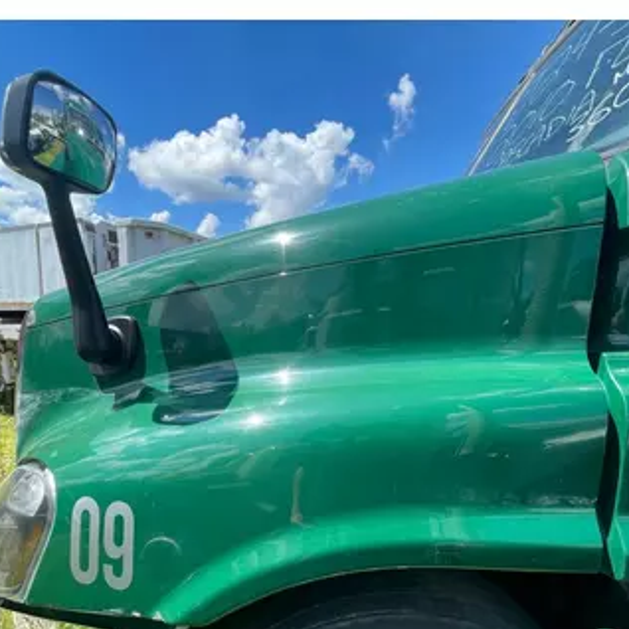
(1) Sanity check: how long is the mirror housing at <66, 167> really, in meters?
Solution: Roughly 0.70 meters.
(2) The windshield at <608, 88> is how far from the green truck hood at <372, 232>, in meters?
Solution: Approximately 0.95 meters.
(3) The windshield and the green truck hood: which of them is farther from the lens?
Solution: The windshield sits farther back.
